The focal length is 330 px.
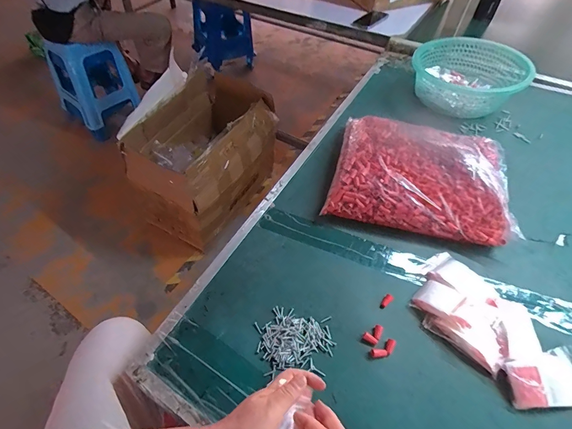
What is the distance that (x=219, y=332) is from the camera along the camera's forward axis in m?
0.521

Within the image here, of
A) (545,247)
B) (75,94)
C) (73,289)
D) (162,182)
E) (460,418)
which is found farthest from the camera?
(75,94)

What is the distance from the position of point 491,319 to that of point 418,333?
10.8 cm

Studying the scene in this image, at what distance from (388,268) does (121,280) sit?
1.178 meters

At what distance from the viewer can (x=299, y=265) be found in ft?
2.022

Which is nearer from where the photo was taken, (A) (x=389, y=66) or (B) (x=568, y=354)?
(B) (x=568, y=354)

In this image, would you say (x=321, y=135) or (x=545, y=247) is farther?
(x=321, y=135)

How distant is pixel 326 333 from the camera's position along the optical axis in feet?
1.774

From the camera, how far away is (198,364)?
492 mm

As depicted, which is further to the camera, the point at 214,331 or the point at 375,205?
the point at 375,205

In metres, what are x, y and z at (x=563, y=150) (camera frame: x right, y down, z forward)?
(0.656, -0.153, 0.873)

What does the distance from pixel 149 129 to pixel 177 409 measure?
3.853ft

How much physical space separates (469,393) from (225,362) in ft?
1.171

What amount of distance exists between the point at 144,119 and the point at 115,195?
1.462 feet

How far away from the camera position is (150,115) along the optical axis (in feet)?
4.407

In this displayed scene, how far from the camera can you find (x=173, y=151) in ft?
4.731

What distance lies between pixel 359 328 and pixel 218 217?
91.9cm

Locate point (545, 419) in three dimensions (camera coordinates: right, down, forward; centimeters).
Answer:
(35.0, 28.0, 49.6)

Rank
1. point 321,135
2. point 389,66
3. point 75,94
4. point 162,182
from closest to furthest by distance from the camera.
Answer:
point 321,135 → point 389,66 → point 162,182 → point 75,94

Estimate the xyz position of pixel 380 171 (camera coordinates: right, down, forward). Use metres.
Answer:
(0.189, -0.087, 0.699)

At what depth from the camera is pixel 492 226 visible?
0.660 m

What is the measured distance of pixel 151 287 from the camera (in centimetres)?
131.8

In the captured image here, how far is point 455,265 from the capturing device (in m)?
0.637
